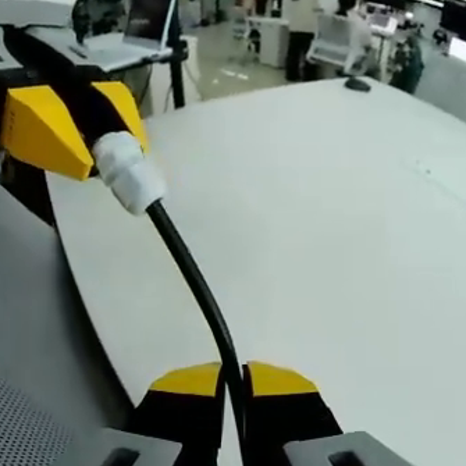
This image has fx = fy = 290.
Hey, how wide's the gland, in centimetres? Leave out the unit.
1.8
Find the depth of the gland. (in centimetres) Leave out the unit.
10.1
